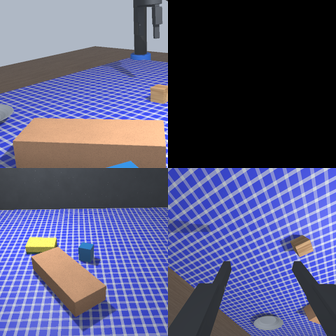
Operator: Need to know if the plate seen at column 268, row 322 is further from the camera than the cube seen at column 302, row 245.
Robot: yes
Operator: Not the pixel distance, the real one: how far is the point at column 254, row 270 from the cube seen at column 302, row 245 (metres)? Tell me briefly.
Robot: approx 0.175 m
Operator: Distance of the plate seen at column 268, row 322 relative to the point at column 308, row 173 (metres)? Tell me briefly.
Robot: roughly 0.654 m
